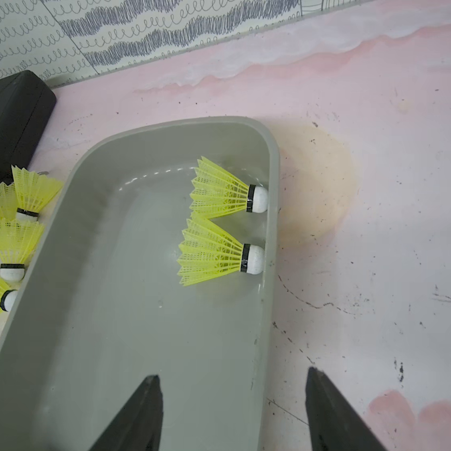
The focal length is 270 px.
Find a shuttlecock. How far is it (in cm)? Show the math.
Pixel: (223, 196)
Opposite edges: (192, 181), (253, 212)
Size in pixels = √((253 − 192)² + (212 − 181)²) = 68 px
Physical size ≈ 6.8 cm
Depth = focal length × physical size / size in pixels = 270 × 6.8 / 68 = 27.0 cm
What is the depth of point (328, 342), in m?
0.224
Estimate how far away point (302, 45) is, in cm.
37.2
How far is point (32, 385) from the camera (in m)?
0.270
